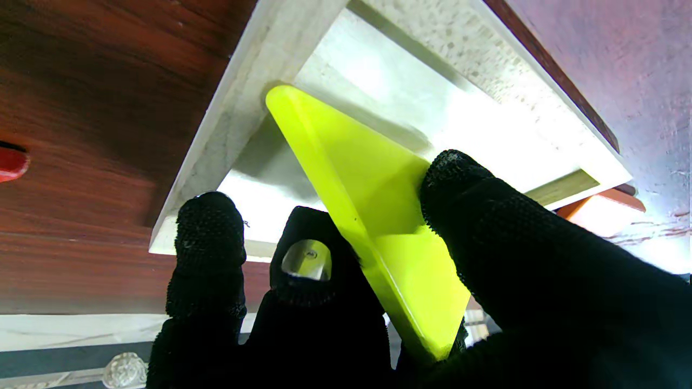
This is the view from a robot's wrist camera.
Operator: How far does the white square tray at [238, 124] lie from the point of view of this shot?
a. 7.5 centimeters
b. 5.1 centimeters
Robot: a
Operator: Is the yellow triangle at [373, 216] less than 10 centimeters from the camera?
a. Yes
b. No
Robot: a
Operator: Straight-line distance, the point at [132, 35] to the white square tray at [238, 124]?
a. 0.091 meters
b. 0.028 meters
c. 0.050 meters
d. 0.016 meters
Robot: b
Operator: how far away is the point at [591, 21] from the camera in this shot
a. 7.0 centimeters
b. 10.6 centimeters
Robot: a
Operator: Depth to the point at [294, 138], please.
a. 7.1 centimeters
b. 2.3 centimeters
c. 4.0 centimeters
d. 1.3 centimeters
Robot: a
